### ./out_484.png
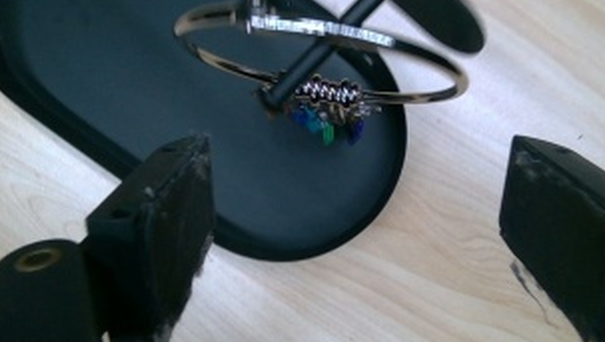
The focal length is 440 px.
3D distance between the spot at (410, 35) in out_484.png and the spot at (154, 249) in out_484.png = 25.7 cm
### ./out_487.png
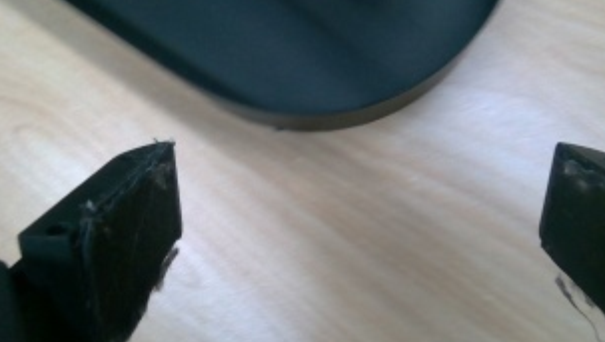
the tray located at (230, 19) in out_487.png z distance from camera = 18.3 cm
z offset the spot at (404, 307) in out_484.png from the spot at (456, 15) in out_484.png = 19.5 cm
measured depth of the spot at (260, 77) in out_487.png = 17.7 cm
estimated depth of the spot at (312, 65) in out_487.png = 17.6 cm
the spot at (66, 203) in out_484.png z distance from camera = 29.7 cm
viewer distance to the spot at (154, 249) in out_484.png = 7.2 cm
